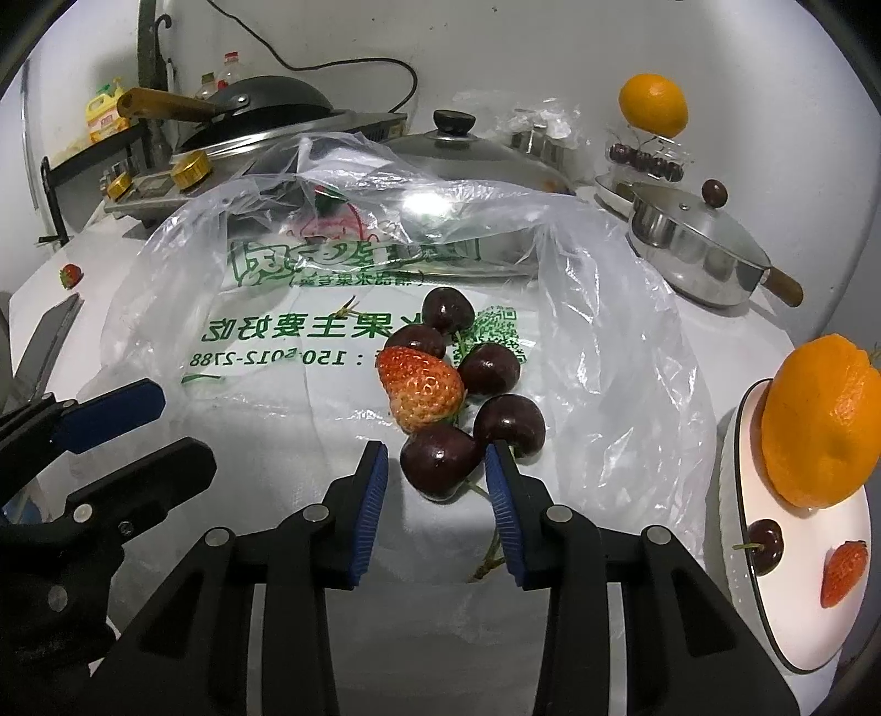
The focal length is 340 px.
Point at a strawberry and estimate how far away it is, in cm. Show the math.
Location: (427, 391)
Opposite edges: (407, 347), (436, 421)
Size in the image = √((436 - 407)² + (421 - 347)²) = 79 px
Real size ≈ 3.2 cm
Depth = focal length · real size / size in the image = 340 · 3.2 / 79 = 13.8 cm
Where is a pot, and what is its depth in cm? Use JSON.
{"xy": [705, 254], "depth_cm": 20.4}
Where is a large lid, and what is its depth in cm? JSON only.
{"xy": [451, 152], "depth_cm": 27.2}
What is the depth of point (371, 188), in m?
0.19
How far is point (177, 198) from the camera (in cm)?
21.6
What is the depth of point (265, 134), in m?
0.28
